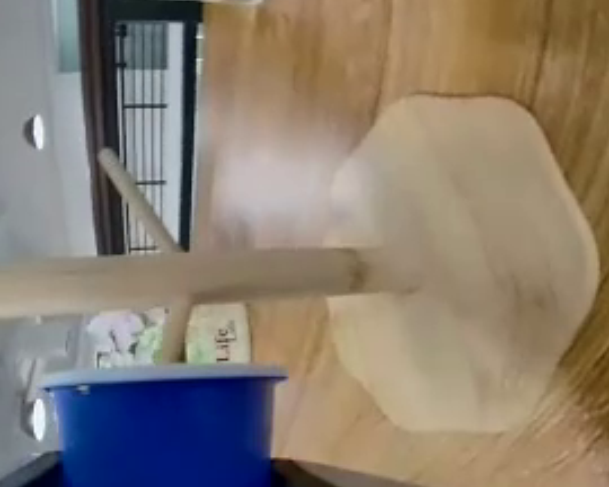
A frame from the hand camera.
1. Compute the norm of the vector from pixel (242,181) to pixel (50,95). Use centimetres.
646.0 centimetres
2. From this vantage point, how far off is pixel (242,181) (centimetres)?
40.5 centimetres
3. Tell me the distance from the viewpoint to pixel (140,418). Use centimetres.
5.4 centimetres
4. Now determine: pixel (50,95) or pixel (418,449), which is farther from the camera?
pixel (50,95)
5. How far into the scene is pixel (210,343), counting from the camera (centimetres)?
35.7 centimetres
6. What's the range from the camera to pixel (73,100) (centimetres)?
491.2 centimetres
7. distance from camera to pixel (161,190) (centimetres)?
623.1 centimetres
